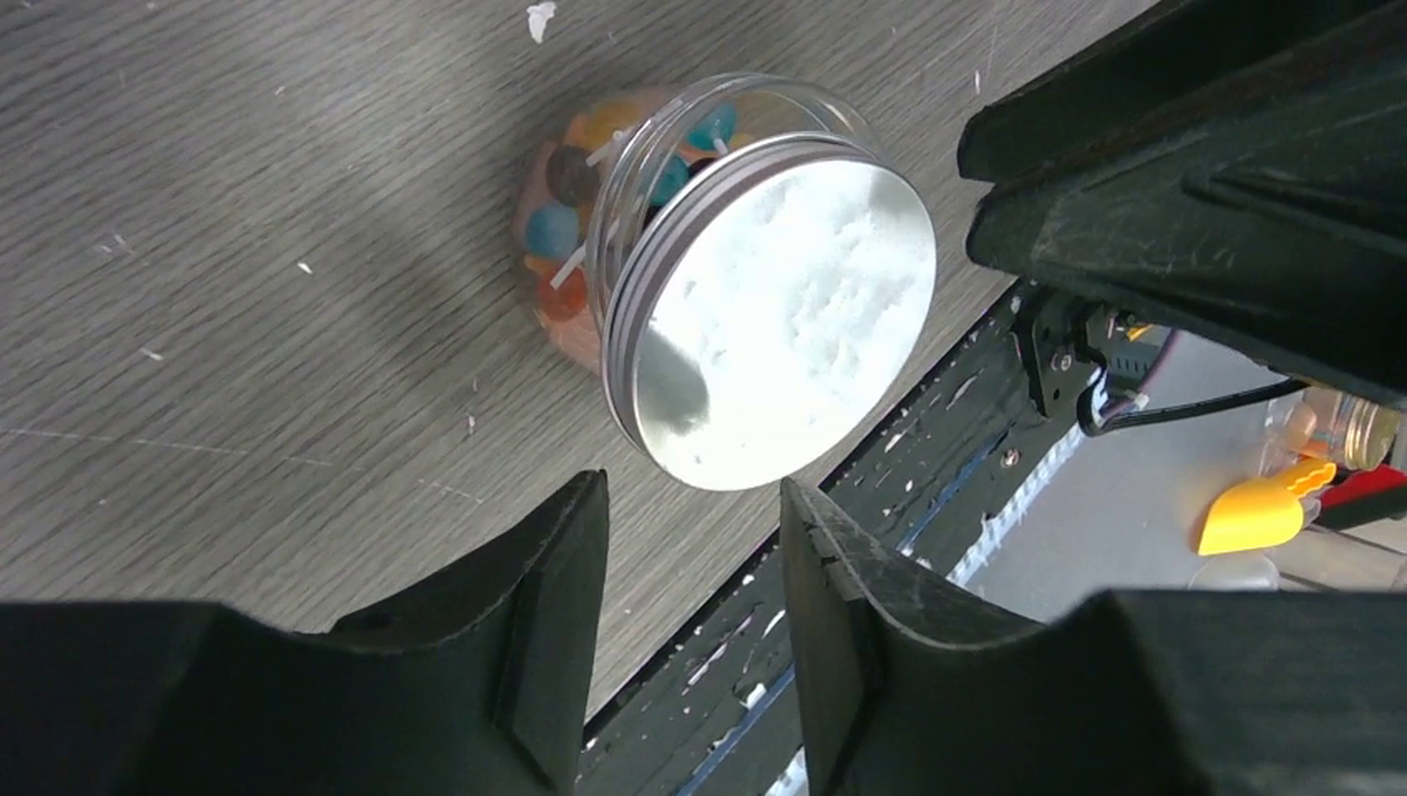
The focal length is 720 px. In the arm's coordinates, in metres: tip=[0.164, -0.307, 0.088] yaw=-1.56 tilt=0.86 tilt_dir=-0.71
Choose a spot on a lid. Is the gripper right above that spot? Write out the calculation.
Lid: at (774, 291)
Spot straight below the gripper: (665, 475)
Offset right in the image ≈ 0.016 m
Offset up in the image ≈ 0.040 m
Image right, in the arm's axes = (cos(yaw), sin(yaw)) = (cos(-1.56), sin(-1.56)) = (0.011, -1.000)
Image up, in the arm's axes = (-sin(yaw), cos(yaw)) = (1.000, 0.011)
Move = offset right × image right + offset up × image up = 0.016 × (0.011, -1.000) + 0.040 × (1.000, 0.011) = (0.040, -0.016) m
Target = tip + move = (0.164, -0.307) + (0.040, -0.016) = (0.204, -0.323) m
Distance to move = √(0.040² + (-0.016)²) = 0.043 m
Lined up (within 0.02 m)? 0.043 ≥ 0.02, so no
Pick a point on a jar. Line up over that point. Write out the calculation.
Jar: at (725, 224)
Spot straight below the gripper: (665, 475)
Offset right in the image ≈ 0.003 m
Offset up in the image ≈ 0.053 m
Image right, in the arm's axes = (cos(yaw), sin(yaw)) = (cos(-1.56), sin(-1.56)) = (0.011, -1.000)
Image up, in the arm's axes = (-sin(yaw), cos(yaw)) = (1.000, 0.011)
Move = offset right × image right + offset up × image up = 0.003 × (0.011, -1.000) + 0.053 × (1.000, 0.011) = (0.053, -0.002) m
Target = tip + move = (0.164, -0.307) + (0.053, -0.002) = (0.217, -0.309) m
Distance to move = √(0.053² + (-0.002)²) = 0.053 m
Lined up before the move (within 0.02 m)? 0.053 ≥ 0.02, so no
